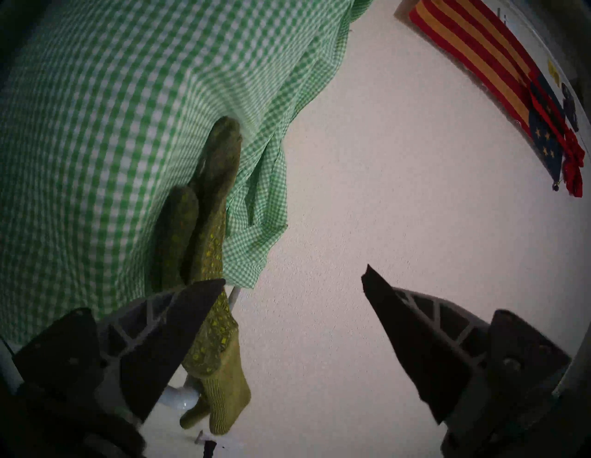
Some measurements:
What distance separates the point at <142, 269> from the camera (cm)? Answer: 11.8 centimetres
Who's farther from the camera here, the point at <353, 350> or the point at <257, 228>? Answer: the point at <353, 350>
Of the two, the point at <224, 157> and the point at <378, 335>, which one is farther back? Answer: the point at <378, 335>
4 centimetres: is the point at <208, 79> farther than that from the camera? Write 1 for yes and 0 for no. Answer: 1
Could you tell me how far apart the point at <257, 228> and the point at <224, 157> really are (cm)? Answer: 20.0 centimetres
I want to know how far the point at <378, 335> is from the point at <353, 350>. [cm] Answer: 6.7 centimetres
Tell me how far into the scene the point at <124, 143> sits, measured from the camera. [cm] Answer: 7.7 centimetres
